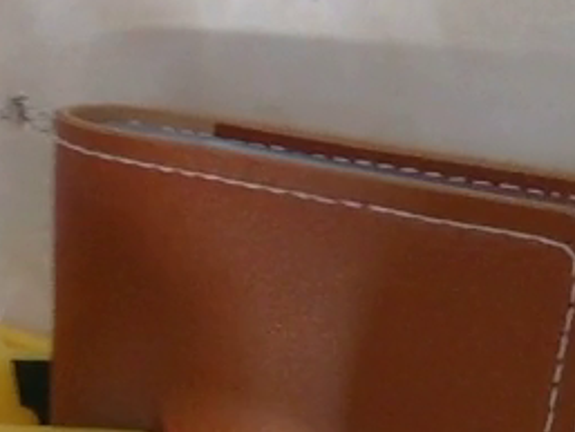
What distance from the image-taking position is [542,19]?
0.336 feet

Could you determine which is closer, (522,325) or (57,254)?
(522,325)

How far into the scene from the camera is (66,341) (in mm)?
123

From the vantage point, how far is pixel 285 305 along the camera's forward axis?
105 millimetres

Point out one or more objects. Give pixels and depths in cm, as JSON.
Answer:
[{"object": "card holder", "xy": [347, 321], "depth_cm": 10.1}]

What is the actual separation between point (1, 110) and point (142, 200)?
4.4 centimetres

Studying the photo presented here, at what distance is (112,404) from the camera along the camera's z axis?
121mm

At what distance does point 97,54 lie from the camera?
13.0 centimetres

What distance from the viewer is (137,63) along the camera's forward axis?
127 mm

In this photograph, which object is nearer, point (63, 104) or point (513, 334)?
point (513, 334)

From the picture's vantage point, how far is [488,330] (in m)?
0.095

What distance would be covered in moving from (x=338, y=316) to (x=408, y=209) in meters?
0.015

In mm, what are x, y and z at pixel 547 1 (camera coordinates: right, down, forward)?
(29, -24, 102)

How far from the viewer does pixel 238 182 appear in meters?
0.104

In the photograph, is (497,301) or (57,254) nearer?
(497,301)

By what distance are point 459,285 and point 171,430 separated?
0.046m

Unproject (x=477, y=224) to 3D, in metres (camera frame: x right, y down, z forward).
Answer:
(0.020, 0.001, 0.093)

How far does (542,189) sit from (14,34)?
0.270 ft
